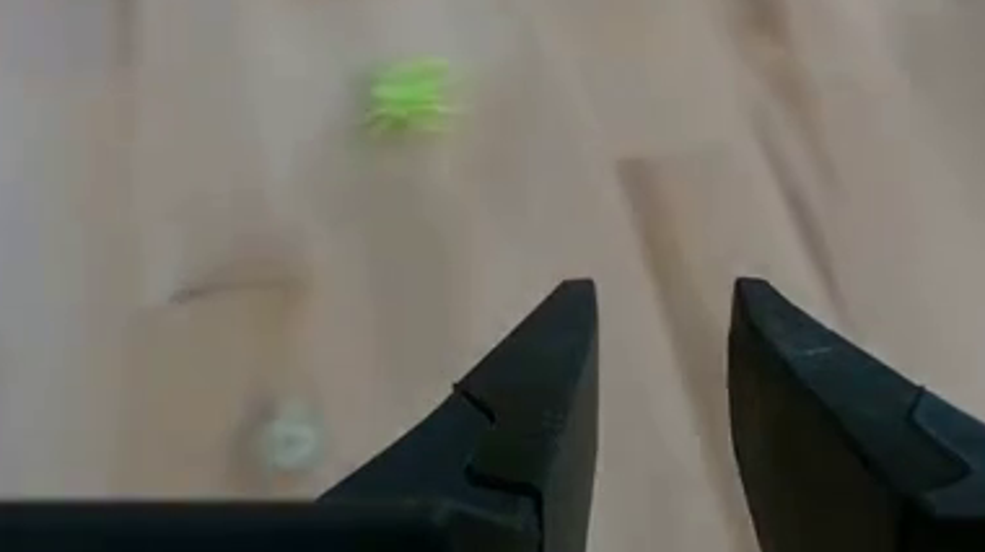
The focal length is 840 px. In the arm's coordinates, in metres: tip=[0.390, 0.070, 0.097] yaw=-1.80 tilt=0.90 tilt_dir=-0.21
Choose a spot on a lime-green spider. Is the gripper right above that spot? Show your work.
Lime-green spider: at (410, 110)
Where the gripper would land: (653, 489)
Gap right in the picture ≈ -0.067 m
Gap up in the picture ≈ 0.104 m
Picture right, in the arm's axes = (cos(yaw), sin(yaw)) = (cos(-1.80), sin(-1.80)) = (-0.227, -0.974)
Picture up, in the arm's axes = (-sin(yaw), cos(yaw)) = (0.974, -0.227)
Move = gap right × picture right + gap up × picture up = -0.067 × (-0.227, -0.974) + 0.104 × (0.974, -0.227) = (0.117, 0.042) m
Goal = tip + move = (0.390, 0.070) + (0.117, 0.042) = (0.507, 0.112) m
Length of the move = √(0.117² + 0.042²) = 0.124 m
Lined up (within 0.02 m)? 0.124 ≥ 0.02, so no
